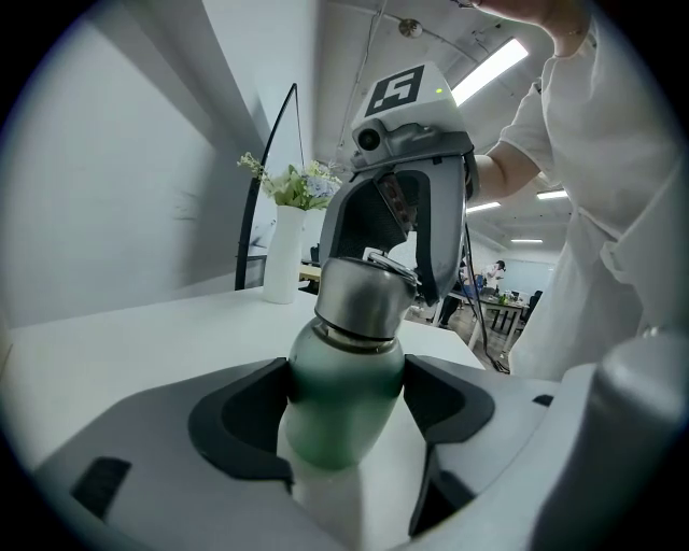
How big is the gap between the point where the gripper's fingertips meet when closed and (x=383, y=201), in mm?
130

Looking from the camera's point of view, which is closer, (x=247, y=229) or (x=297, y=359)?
(x=297, y=359)

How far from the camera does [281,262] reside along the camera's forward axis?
37.5 cm

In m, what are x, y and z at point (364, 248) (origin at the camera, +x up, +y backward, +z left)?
(0.027, -0.155, -0.020)

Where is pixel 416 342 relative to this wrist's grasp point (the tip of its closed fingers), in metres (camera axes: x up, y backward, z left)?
(-0.081, -0.185, -0.135)

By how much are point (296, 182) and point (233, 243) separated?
0.893m

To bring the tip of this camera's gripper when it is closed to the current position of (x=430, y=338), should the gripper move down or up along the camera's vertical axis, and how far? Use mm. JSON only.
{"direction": "down", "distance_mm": 85}

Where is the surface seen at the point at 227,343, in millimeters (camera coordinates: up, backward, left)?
(-97, -191, 164)

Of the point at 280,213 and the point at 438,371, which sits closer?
the point at 438,371

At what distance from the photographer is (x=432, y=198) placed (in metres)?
0.080

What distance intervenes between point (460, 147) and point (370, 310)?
11.7 cm

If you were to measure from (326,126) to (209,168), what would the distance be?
2.645 m

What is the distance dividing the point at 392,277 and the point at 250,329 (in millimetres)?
261

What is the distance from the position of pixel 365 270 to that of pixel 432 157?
9.2 centimetres

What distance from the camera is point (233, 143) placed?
62.5 cm

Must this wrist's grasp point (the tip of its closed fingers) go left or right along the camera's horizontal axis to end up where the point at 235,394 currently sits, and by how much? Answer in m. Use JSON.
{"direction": "left", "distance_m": 0.052}

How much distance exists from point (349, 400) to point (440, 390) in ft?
0.156

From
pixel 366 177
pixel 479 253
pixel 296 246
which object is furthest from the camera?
pixel 479 253

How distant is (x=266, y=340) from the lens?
0.226 metres

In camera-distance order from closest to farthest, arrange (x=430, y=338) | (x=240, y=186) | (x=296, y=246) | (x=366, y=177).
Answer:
(x=366, y=177)
(x=430, y=338)
(x=296, y=246)
(x=240, y=186)

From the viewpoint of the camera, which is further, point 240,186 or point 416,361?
point 240,186

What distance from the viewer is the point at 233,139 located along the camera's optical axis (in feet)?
1.996

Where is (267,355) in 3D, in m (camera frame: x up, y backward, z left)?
(-0.108, -0.193, 0.103)

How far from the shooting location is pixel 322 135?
2.421m

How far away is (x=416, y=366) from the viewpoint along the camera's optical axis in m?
0.085

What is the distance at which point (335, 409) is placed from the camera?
0.076 meters

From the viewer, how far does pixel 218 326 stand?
8.75 inches
